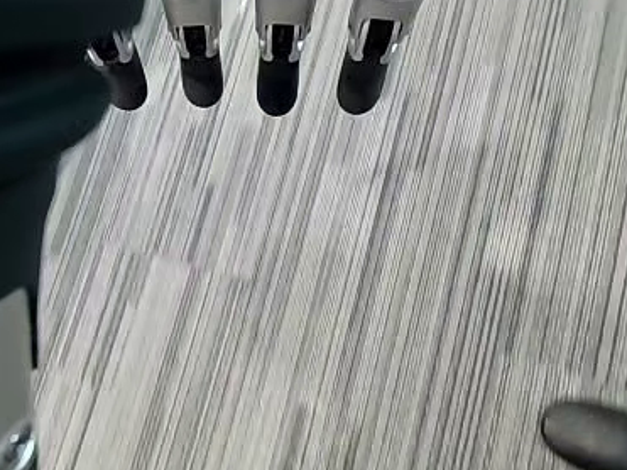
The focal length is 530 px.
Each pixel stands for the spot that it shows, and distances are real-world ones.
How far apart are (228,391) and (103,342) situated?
0.23 m

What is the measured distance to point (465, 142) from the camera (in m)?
0.67

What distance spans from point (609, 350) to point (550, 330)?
5.4 centimetres

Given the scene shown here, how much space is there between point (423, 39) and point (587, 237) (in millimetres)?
311

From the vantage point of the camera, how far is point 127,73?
141mm

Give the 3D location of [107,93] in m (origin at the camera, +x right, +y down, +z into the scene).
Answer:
(-0.029, -0.020, 0.072)

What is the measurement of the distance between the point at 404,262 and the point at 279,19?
536mm

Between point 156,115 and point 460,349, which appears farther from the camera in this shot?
point 156,115

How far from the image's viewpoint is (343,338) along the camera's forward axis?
0.67 meters

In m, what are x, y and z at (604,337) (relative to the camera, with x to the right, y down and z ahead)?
(0.291, 0.104, 0.594)

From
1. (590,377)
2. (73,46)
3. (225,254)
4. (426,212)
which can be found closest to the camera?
(73,46)

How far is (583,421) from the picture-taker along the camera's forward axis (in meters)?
0.57

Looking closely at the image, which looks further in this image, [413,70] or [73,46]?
[413,70]

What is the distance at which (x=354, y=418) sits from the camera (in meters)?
0.65

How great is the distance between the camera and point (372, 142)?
0.71 metres

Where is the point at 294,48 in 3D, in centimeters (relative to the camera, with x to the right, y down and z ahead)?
(-0.6, -5.7, 16.4)

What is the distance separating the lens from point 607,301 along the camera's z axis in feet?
1.97

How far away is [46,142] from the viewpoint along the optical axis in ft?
0.21

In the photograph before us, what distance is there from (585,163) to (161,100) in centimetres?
60.5

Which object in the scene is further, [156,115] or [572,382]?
[156,115]

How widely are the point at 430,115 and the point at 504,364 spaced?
305mm

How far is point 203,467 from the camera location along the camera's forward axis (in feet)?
2.28

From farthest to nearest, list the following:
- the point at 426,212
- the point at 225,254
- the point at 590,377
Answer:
the point at 225,254 > the point at 426,212 > the point at 590,377
